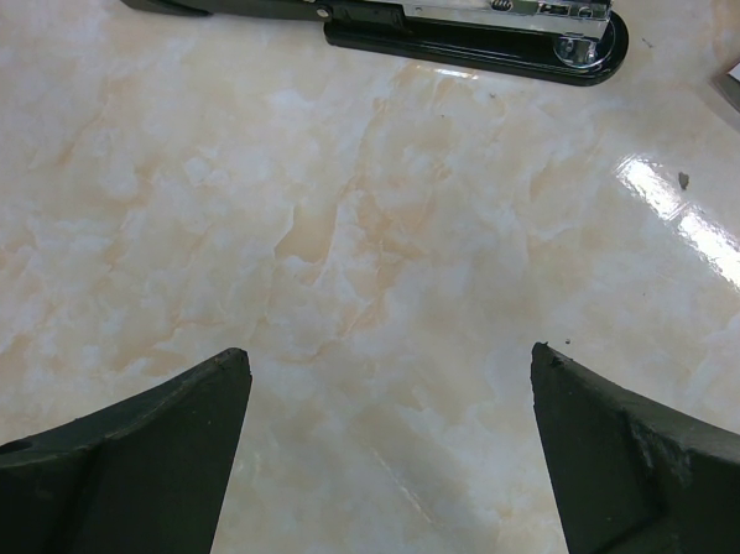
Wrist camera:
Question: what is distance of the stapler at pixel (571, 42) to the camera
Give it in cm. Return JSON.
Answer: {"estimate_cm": 22.7}

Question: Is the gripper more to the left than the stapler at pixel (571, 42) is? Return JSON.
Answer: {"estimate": true}

